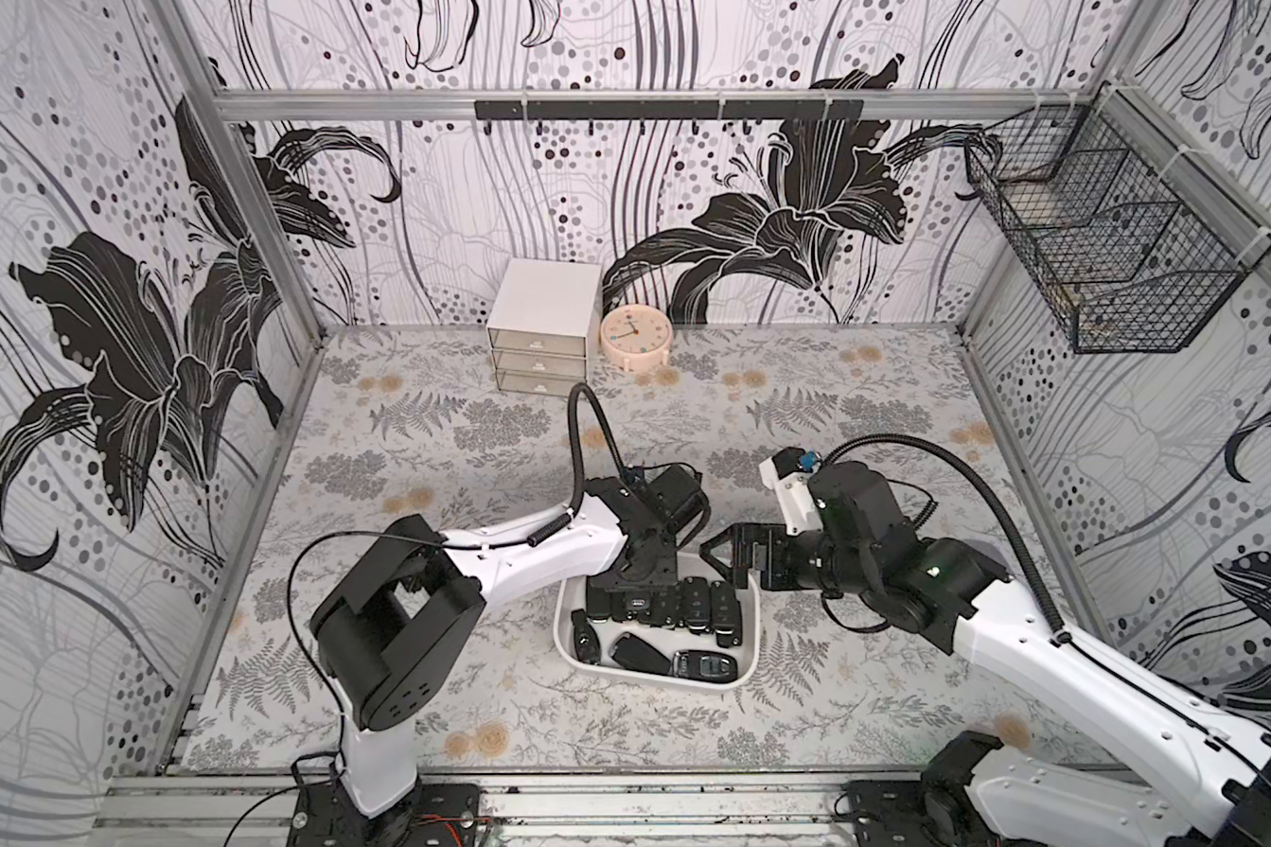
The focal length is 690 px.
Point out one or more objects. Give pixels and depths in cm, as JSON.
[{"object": "silver edged smart key", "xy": [698, 664], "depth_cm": 84.5}, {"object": "white mini drawer cabinet", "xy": [545, 314], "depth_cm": 107.2}, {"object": "pink round alarm clock", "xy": [634, 338], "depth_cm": 118.8}]
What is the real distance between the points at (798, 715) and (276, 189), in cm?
103.9
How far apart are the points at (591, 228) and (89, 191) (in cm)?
65.3
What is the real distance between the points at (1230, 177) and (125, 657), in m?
1.356
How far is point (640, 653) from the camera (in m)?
0.863
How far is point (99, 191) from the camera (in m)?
0.748
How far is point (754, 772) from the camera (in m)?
0.795
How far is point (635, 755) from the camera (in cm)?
79.7
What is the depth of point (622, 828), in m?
0.756
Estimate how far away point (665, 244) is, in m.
1.143
